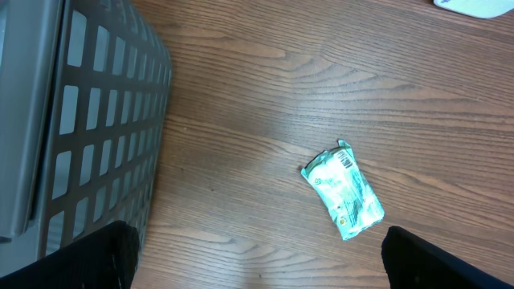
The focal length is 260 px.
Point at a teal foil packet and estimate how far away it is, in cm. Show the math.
Location: (331, 172)
Opposite edges: (321, 153), (368, 227)
Span in pixels = √((368 - 321)² + (227 - 153)²) = 88 px
Real span ≈ 11.8 cm
Distance = focal length × real span / span in pixels = 260 × 11.8 / 88 = 34.9 cm
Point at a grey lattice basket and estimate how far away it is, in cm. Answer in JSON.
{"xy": [111, 75], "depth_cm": 17.2}
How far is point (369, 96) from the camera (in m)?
0.36
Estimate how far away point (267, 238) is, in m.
0.40
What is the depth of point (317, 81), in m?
0.36
